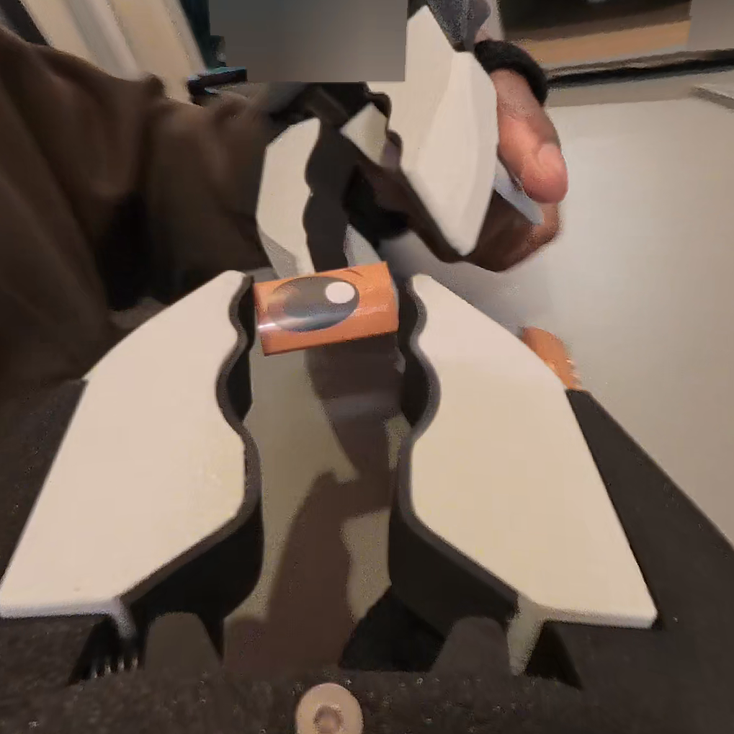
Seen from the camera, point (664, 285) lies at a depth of 27.0cm.
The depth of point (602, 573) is 7.1cm.
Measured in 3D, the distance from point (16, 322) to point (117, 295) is 11.6cm.
